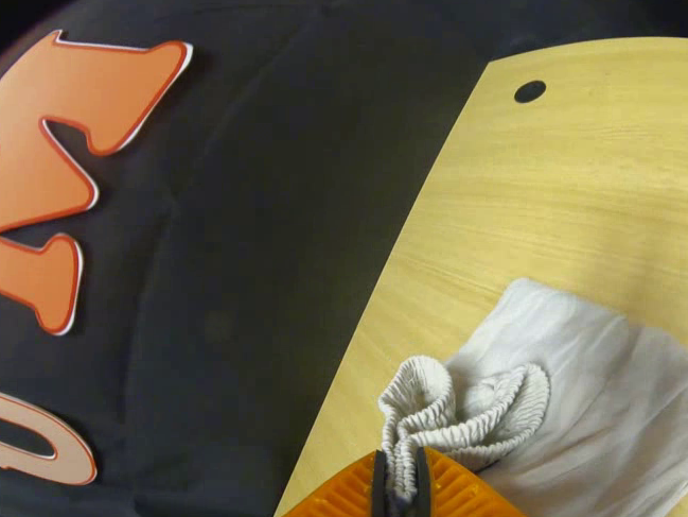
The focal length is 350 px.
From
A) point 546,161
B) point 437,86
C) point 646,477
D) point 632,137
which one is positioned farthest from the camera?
point 437,86

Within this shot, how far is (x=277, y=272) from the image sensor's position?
1.718 feet

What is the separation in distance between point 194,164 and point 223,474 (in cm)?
65.6

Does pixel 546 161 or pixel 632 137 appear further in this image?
pixel 546 161

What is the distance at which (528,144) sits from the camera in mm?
307

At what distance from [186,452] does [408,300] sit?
1.799ft

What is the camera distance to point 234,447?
53.7 centimetres

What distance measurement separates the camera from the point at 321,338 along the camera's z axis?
21.71 inches

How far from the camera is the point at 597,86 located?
0.233 metres

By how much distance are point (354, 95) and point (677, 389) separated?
1.803ft

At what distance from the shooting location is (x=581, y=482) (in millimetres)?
94

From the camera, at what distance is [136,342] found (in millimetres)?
485

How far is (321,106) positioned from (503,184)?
1.016ft

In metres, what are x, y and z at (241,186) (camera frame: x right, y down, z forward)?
(-0.160, -0.129, 0.498)

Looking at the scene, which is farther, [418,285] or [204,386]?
[204,386]

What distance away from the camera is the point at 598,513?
76 mm

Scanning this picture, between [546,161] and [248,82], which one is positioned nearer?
[546,161]

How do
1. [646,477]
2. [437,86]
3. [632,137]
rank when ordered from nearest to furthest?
[646,477], [632,137], [437,86]

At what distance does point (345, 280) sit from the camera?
0.536 m

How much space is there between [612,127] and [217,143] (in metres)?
0.509

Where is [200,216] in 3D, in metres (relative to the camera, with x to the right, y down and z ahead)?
(-0.225, -0.081, 0.497)

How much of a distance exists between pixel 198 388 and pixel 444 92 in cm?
70.8

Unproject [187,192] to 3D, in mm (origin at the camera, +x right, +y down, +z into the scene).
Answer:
(-247, -124, 485)
